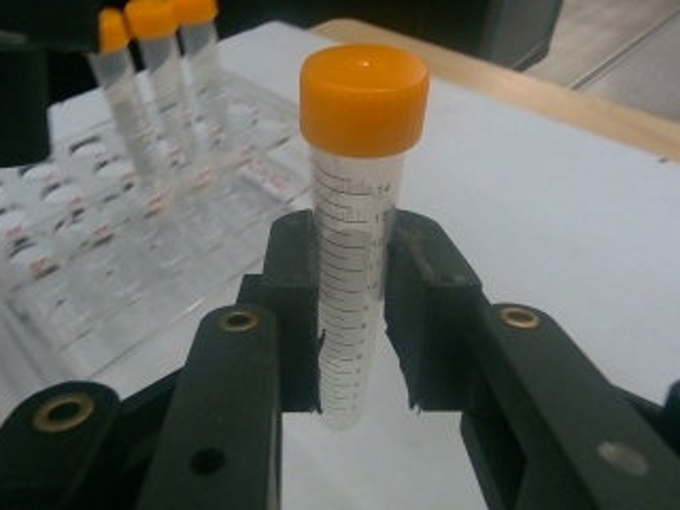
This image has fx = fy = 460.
the orange cap at x=362, y=107 depth value (inches) = 2.5
the point at x=547, y=73 range from camera (inches) = 75.5
depth of the point at x=341, y=113 (inches) = 2.5
depth of the point at x=236, y=96 (inches) = 9.6
